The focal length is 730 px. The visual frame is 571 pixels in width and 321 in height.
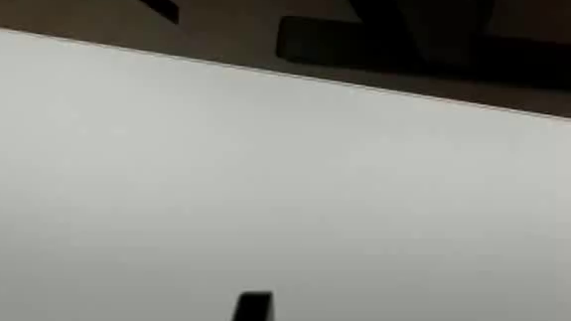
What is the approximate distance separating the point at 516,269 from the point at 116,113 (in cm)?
32.0

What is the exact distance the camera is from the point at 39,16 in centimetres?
150.2

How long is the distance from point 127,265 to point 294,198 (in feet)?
0.47

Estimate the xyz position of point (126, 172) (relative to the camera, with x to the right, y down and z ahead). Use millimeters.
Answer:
(-121, 10, 570)

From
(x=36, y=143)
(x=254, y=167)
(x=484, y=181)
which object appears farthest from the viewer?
(x=36, y=143)

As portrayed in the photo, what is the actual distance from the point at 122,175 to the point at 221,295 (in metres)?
0.12

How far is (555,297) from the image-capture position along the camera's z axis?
479 mm

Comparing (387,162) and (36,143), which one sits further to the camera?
(36,143)

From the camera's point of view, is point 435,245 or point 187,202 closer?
point 435,245

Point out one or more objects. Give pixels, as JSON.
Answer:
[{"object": "dark robot stand", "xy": [463, 63]}]

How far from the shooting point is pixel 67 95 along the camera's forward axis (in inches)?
23.16

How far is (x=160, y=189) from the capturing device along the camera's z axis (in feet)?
1.84

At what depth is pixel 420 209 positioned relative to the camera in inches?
19.99

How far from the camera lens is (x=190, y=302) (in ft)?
1.80

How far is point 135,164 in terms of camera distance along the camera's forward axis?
1.866ft

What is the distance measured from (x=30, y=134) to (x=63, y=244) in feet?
0.30

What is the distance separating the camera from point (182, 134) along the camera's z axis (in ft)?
1.84

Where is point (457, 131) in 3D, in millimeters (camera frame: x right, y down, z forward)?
(120, -20, 505)
